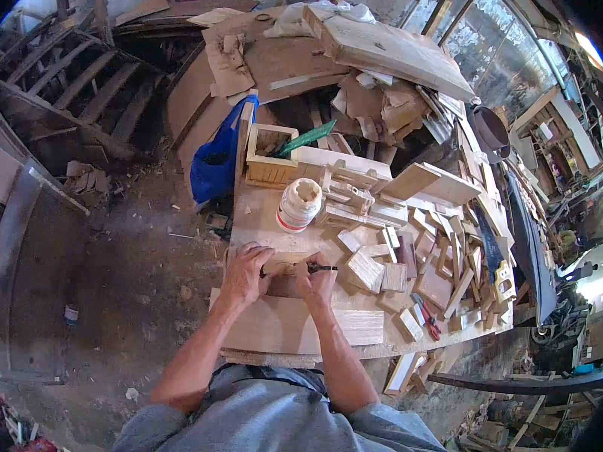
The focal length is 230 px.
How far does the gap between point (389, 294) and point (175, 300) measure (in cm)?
120.7

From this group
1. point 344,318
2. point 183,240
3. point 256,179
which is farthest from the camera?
point 183,240

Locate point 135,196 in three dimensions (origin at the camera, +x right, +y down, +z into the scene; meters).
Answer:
(-1.126, -0.213, 1.273)

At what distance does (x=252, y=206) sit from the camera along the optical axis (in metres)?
0.533

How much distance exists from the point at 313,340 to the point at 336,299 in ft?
0.359

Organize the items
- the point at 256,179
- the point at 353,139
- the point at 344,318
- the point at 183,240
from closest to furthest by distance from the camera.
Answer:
the point at 344,318 → the point at 256,179 → the point at 353,139 → the point at 183,240

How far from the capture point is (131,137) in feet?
4.371

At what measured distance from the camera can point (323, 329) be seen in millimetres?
407

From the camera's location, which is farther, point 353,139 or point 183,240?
point 183,240

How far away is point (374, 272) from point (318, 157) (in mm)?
302

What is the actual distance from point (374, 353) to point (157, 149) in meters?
1.792

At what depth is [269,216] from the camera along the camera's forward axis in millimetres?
541

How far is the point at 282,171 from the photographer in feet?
1.687

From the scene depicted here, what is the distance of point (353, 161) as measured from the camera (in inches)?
21.58

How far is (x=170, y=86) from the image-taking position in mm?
1453

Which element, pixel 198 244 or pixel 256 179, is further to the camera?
pixel 198 244

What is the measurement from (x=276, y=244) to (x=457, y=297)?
1.834 ft

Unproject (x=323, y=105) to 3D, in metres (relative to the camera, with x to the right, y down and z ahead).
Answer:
(0.101, -0.528, 0.915)

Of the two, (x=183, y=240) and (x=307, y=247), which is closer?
(x=307, y=247)

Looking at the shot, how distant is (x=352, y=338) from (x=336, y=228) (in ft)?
0.877

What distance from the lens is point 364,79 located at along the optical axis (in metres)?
0.682

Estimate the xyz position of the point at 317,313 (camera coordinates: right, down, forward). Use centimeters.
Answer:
(3.1, 16.6, 42.0)

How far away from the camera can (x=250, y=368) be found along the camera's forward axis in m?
0.431
